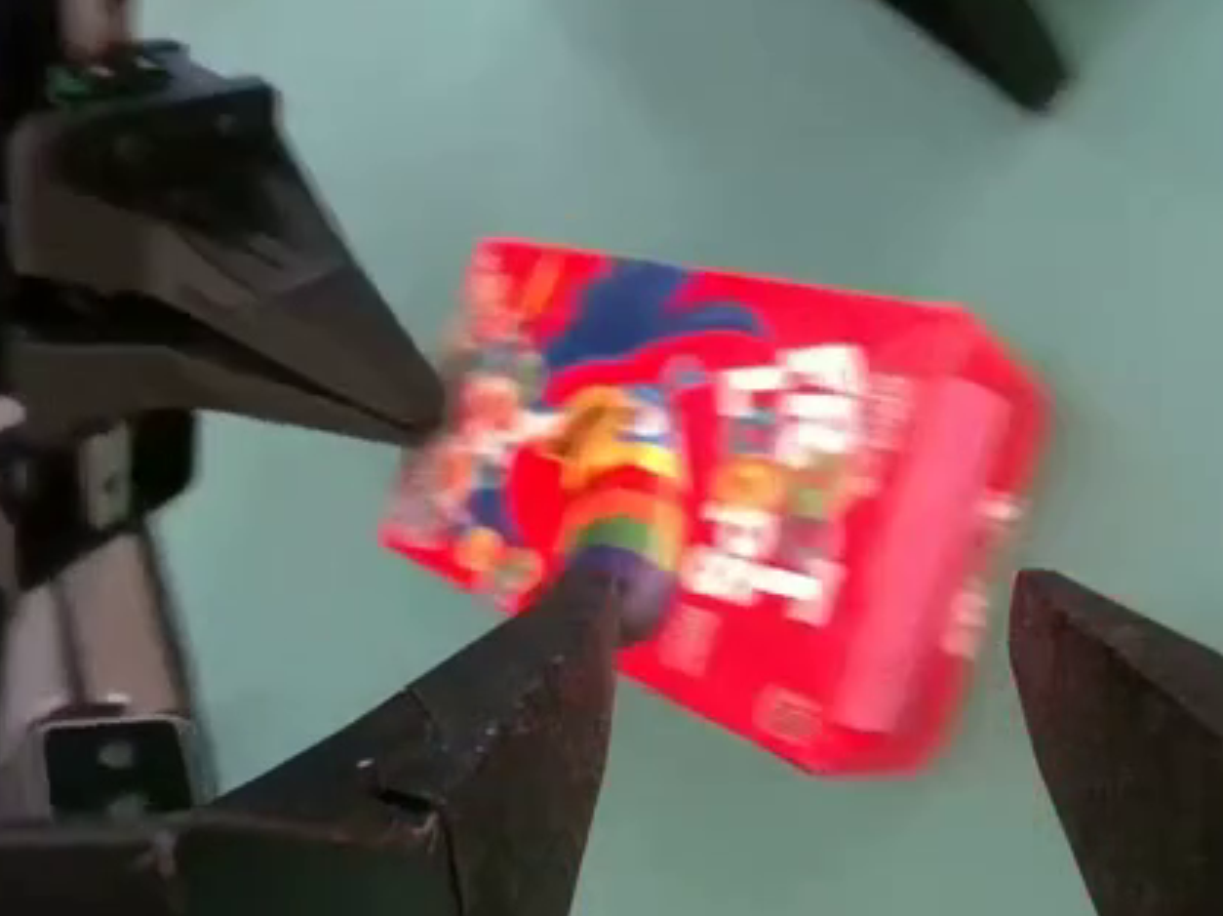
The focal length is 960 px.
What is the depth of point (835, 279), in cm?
21.3
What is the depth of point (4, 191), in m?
0.172
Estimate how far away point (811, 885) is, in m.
0.188
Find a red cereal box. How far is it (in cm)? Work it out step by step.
Position in the image: (741, 437)
Opposite edges: (646, 682), (779, 282)
Size in pixels = √((779 − 646)² + (682 − 282)²) = 422 px
Physical size ≈ 7.3 cm
Depth = focal length × physical size ÷ size in pixels = 960 × 7.3 ÷ 422 = 16.6 cm
